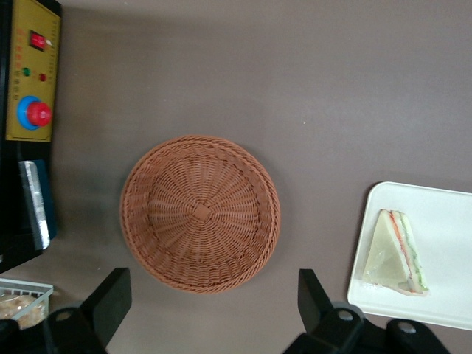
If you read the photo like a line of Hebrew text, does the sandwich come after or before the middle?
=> before
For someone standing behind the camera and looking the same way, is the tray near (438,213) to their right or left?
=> right
